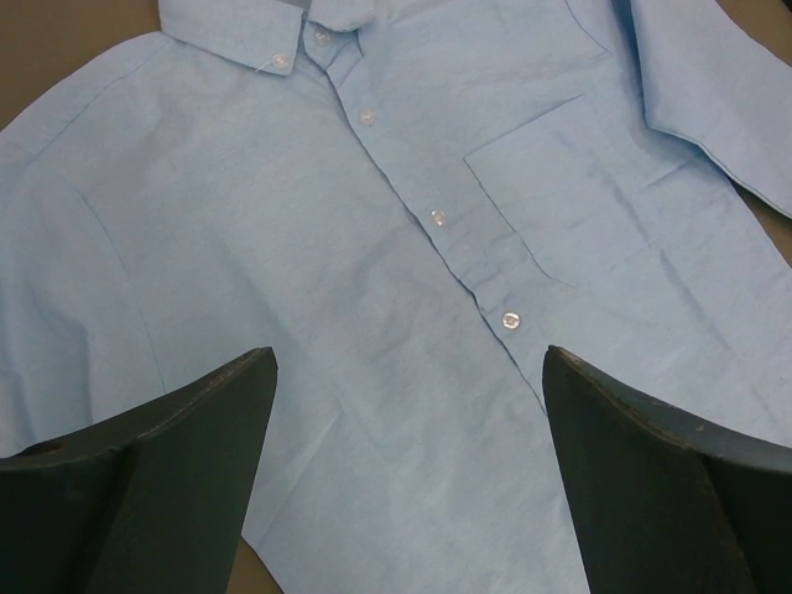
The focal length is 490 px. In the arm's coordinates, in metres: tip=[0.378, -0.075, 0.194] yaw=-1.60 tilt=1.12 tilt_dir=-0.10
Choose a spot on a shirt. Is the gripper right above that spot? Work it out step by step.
Shirt: pixel (408, 194)
Where the gripper would land: (372, 391)
Offset right in the image ≈ 0.022 m
Offset up in the image ≈ 0.136 m
Image right, in the arm's axes = (cos(yaw), sin(yaw)) = (cos(-1.60), sin(-1.60)) = (-0.029, -1.000)
Image up, in the arm's axes = (-sin(yaw), cos(yaw)) = (1.000, -0.029)
Move = offset right · image right + offset up · image up = 0.022 · (-0.029, -1.000) + 0.136 · (1.000, -0.029) = (0.135, -0.026) m
Goal = tip + move = (0.378, -0.075) + (0.135, -0.026) = (0.513, -0.101) m
Length of the move = √(0.135² + (-0.026)²) = 0.137 m
Lined up (within 0.02 m)? 0.137 ≥ 0.02, so no
